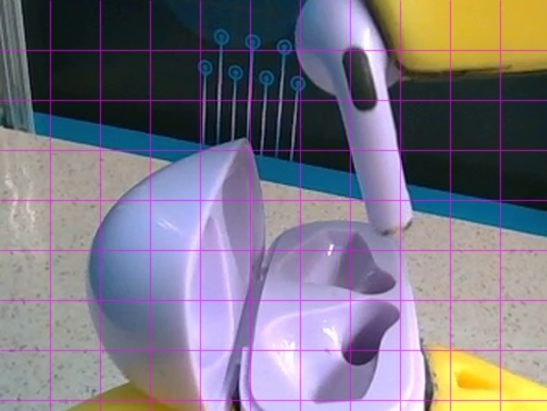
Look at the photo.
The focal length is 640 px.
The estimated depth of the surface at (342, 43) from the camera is 8 centimeters.
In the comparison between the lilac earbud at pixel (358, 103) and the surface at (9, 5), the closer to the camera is the lilac earbud at pixel (358, 103).
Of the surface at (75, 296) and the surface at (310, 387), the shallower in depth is the surface at (310, 387).
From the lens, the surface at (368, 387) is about 8 centimeters away.
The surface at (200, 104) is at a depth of 76 centimeters.
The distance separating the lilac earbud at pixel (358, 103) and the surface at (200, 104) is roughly 70 centimeters.
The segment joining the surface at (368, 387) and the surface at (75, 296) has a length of 48 centimeters.
